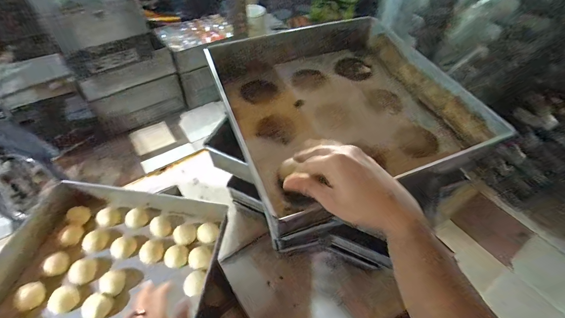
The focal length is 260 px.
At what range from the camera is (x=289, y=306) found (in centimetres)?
63.2

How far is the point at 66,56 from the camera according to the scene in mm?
1711

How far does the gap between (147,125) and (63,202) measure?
5.847 feet

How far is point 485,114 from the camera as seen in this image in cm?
43.9

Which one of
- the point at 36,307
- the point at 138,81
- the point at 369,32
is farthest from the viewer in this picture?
the point at 138,81

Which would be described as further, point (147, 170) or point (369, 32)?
point (147, 170)

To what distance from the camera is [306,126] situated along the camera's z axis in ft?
1.644

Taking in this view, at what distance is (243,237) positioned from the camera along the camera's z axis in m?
0.694

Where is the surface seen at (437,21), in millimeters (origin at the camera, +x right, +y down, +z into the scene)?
(1044, -931, 1787)

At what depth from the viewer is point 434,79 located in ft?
1.731

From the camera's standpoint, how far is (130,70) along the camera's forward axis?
198.3 cm

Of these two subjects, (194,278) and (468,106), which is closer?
(468,106)

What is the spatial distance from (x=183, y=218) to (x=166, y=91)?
6.276 feet

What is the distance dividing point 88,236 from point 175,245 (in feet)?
0.665

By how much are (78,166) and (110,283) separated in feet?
5.642

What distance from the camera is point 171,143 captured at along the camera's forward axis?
217.7 centimetres

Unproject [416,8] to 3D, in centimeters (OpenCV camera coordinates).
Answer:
(93.7, -105.2, 185.3)

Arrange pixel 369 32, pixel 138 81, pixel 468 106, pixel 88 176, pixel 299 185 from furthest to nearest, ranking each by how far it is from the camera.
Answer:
pixel 138 81 > pixel 88 176 > pixel 369 32 > pixel 468 106 > pixel 299 185

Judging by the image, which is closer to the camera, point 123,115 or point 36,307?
point 36,307

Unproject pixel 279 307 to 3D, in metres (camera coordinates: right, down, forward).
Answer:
(-0.008, 0.351, 0.626)

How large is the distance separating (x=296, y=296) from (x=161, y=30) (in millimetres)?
2402

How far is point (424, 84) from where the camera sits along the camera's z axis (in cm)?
54.5

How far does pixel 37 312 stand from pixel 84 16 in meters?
2.074
